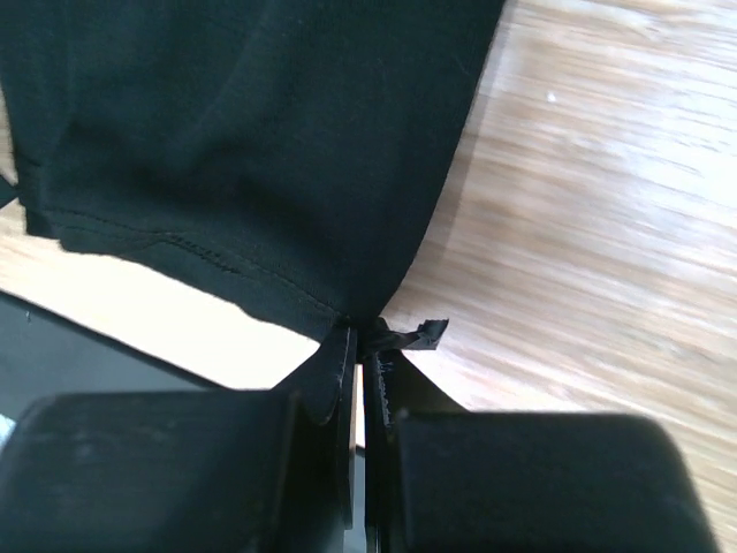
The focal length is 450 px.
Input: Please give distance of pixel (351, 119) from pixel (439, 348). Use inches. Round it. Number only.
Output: 3
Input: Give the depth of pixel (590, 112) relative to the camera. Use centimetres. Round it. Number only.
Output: 11
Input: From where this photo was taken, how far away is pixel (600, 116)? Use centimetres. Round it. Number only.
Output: 11
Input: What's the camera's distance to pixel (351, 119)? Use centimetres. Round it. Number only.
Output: 12
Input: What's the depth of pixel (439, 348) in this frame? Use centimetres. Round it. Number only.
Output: 15
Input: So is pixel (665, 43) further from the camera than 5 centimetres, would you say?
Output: Yes.
